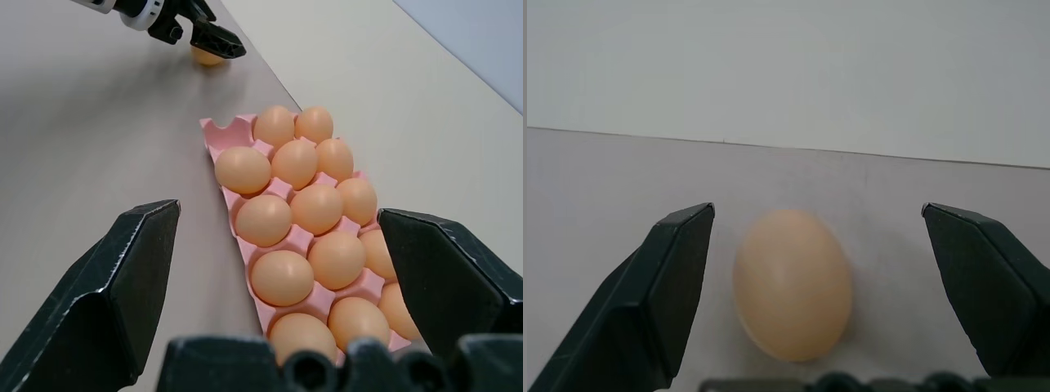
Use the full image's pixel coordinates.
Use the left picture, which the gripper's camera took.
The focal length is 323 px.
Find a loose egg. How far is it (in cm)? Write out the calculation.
Position in the image: (210, 56)
Opposite edges: (192, 53), (219, 64)
Span in the image = √((219 − 192)² + (64 − 53)²) = 29 px
True span ≈ 3.2 cm
Distance = focal length × true span / span in the image = 323 × 3.2 / 29 = 35.6 cm
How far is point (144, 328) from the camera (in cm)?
7.0
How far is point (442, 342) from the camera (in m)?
0.072
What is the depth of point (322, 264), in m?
0.221
